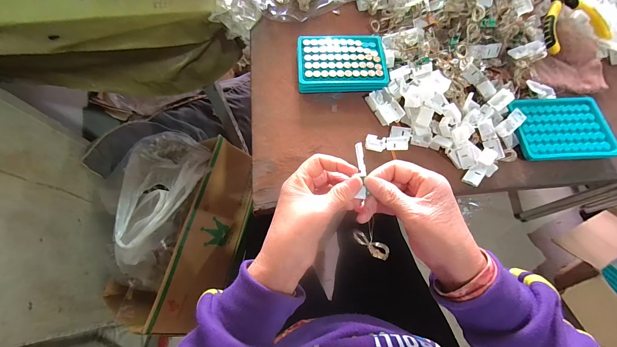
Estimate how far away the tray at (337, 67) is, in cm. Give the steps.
Endpoints: (297, 64), (386, 62)
True span: about 13.8 cm
Span in pixels = sqrt((386 - 297)^2 + (64 - 62)^2) = 89 px
Focal length: about 260 px
Distance = focal length * true span / span in pixels = 260 * 13.8 / 89 = 40.3 cm
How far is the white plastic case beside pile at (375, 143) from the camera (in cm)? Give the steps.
Endpoints: (365, 141), (386, 145)
True span: about 3.0 cm
Span in pixels = sqrt((386 - 365)^2 + (145 - 141)^2) = 21 px
Distance = focal length * true span / span in pixels = 260 * 3.0 / 21 = 37.1 cm
